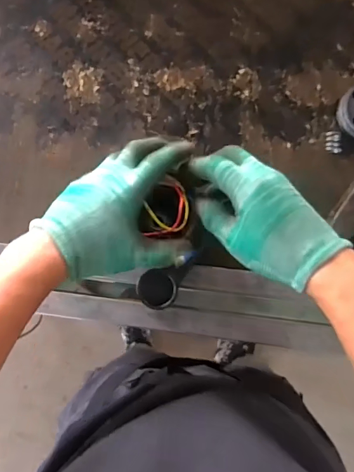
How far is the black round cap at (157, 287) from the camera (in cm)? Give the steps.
Opposite edges: (136, 289), (178, 289)
Real span: about 5.7 cm
Apparent span = 178 - 136 = 42 px
Focal length: about 410 px
Distance = focal length * real span / apparent span = 410 * 5.7 / 42 = 55.6 cm
